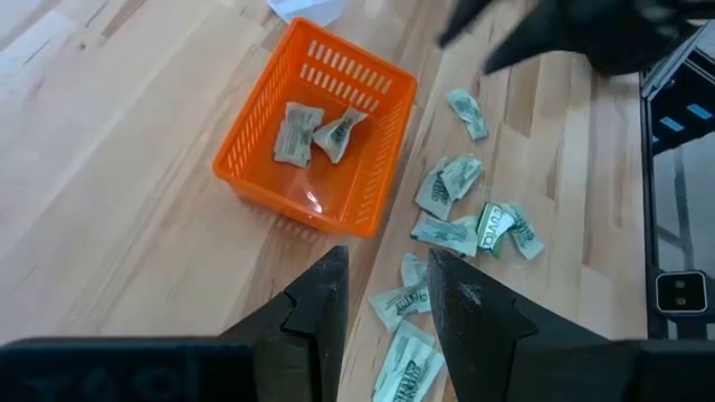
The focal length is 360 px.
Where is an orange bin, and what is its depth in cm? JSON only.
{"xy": [316, 132], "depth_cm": 30.7}
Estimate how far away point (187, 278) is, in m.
0.245
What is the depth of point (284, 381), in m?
0.047
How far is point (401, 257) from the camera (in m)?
0.306
